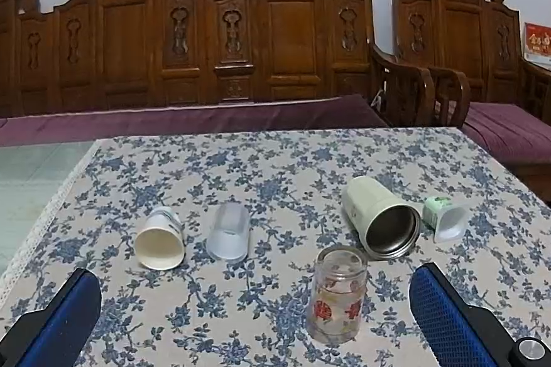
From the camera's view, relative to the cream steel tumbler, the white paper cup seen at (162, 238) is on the left.
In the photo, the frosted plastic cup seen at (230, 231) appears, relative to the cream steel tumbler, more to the left.
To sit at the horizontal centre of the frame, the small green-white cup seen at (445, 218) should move left.
